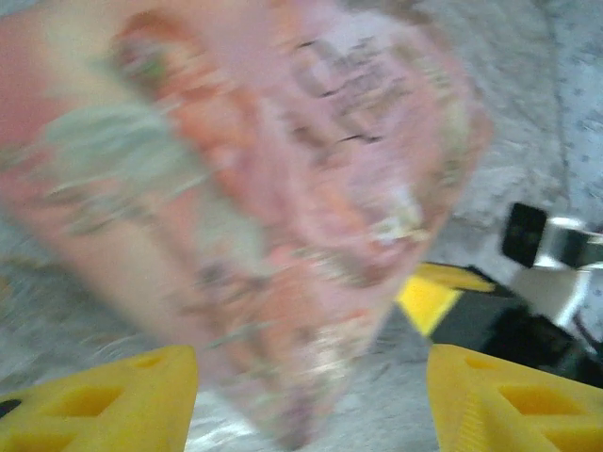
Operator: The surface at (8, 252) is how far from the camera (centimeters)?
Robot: Around 17.1cm.
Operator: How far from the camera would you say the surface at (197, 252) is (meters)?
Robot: Around 0.139m.
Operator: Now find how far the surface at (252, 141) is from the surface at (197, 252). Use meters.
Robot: Around 0.050m.
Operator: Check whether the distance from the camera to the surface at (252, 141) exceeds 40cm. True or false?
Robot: False.
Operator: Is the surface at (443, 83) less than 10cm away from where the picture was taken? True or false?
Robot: False.
